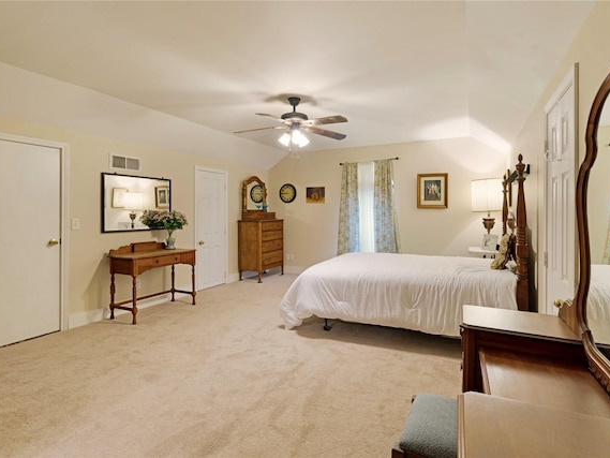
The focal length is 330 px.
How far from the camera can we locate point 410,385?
2343 millimetres

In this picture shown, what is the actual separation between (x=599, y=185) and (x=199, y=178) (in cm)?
504

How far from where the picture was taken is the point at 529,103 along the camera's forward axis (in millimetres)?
2767

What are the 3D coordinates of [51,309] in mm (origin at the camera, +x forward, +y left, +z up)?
(3533, 2632, -837)

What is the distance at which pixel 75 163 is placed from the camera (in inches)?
145

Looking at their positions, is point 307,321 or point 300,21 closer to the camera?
point 300,21

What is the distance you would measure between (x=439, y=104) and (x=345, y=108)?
41.5 inches

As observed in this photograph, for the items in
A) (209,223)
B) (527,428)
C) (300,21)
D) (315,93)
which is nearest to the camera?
(527,428)

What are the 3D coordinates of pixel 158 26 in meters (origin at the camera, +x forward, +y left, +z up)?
(2.18, 0.95, 1.32)

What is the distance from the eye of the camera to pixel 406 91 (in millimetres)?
3328

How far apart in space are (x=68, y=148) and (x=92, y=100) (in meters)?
0.62

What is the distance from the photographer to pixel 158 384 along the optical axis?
242cm

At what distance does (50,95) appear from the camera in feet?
10.4

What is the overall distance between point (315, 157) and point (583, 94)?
5015mm

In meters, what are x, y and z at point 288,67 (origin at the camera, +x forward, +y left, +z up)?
(2.76, 0.13, 1.35)

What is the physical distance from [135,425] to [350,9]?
9.05 feet

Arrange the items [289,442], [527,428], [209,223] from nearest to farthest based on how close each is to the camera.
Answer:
[527,428] < [289,442] < [209,223]

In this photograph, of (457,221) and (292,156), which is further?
(292,156)

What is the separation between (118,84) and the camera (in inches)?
124

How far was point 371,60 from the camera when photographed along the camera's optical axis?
264 centimetres

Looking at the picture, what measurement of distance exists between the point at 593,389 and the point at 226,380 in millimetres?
2167

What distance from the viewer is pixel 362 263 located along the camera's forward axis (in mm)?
3803

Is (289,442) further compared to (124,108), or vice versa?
(124,108)
